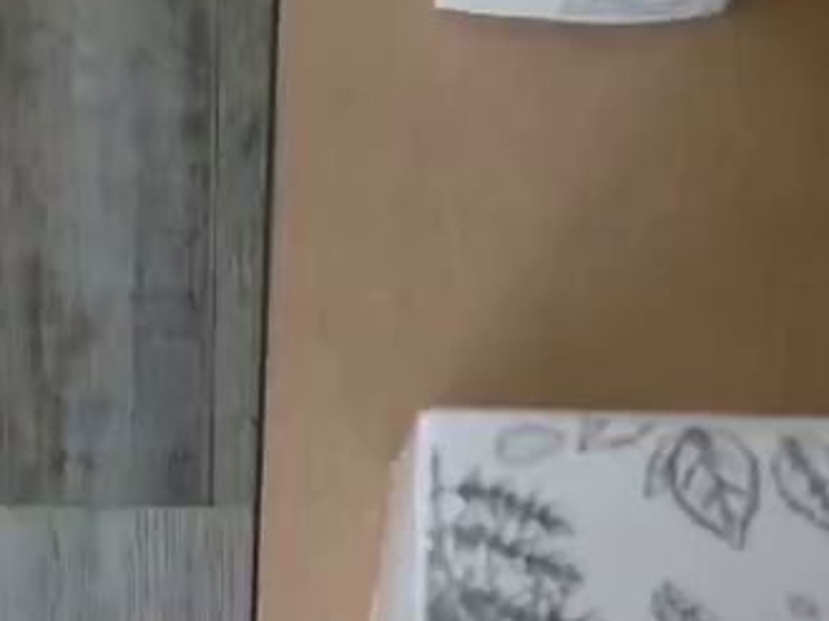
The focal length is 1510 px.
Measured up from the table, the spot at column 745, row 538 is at 18 cm.
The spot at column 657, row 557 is 18 cm above the table.
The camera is 30 cm above the table.
